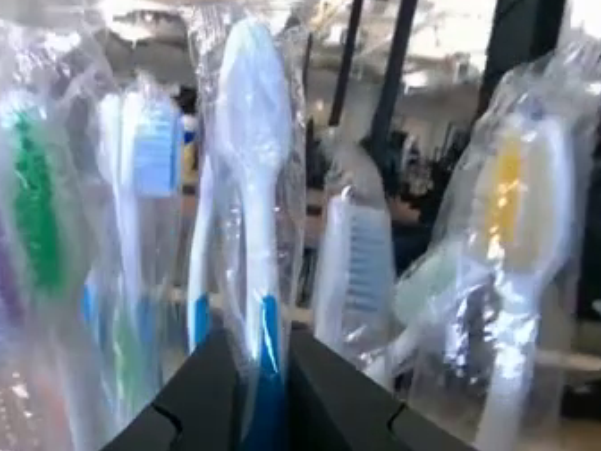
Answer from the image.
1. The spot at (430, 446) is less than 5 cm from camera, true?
nope
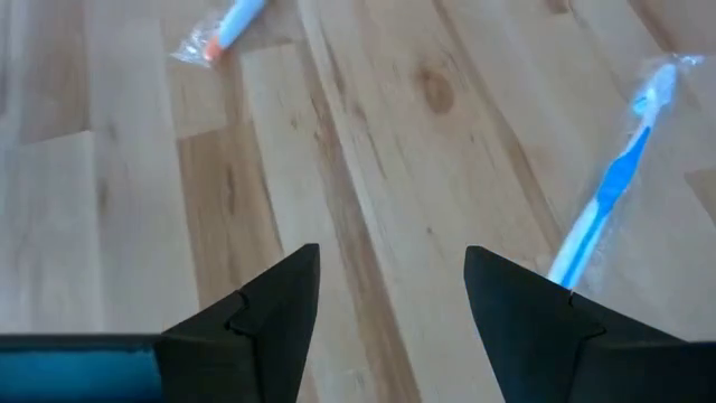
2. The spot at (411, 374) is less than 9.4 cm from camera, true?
nope
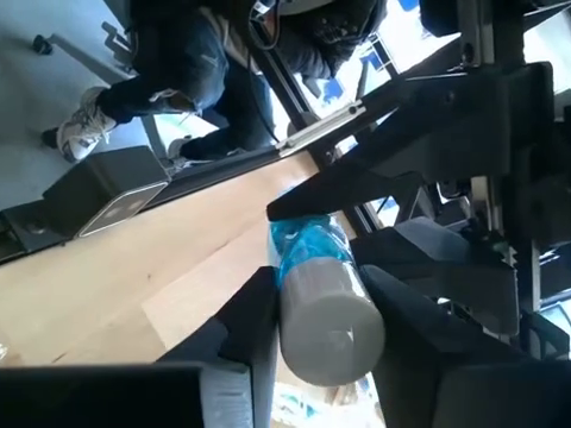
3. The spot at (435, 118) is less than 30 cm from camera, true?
yep
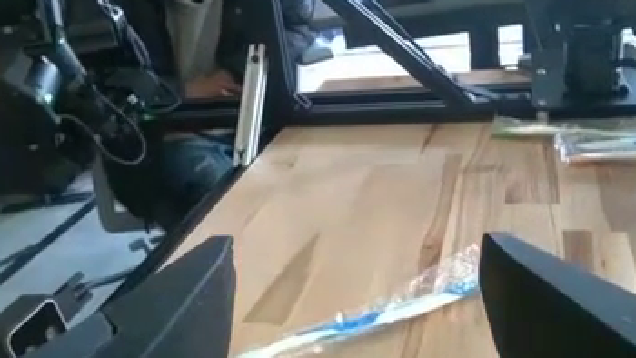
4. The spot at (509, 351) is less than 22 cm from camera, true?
yep
